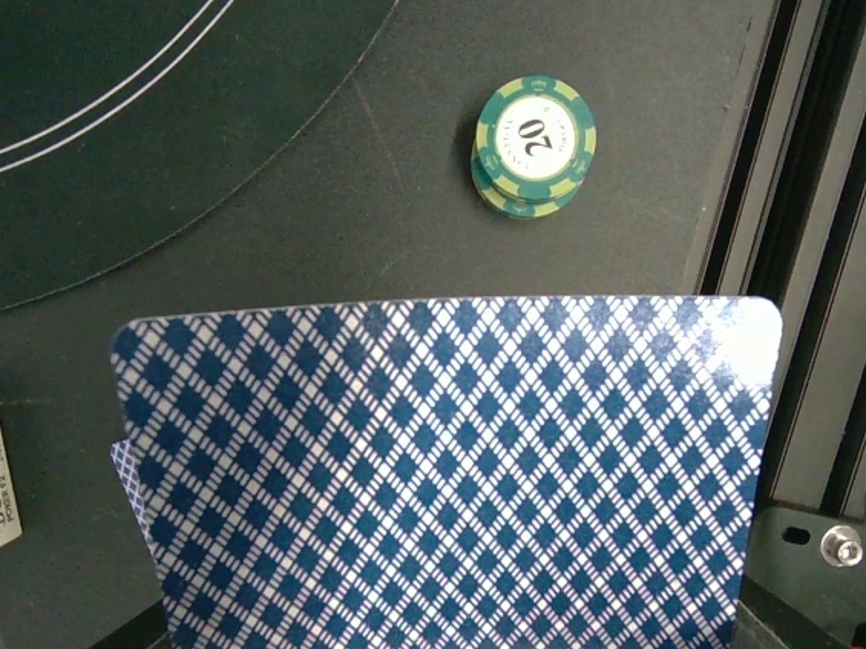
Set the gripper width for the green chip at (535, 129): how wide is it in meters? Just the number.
0.040
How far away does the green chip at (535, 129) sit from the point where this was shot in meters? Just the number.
0.198
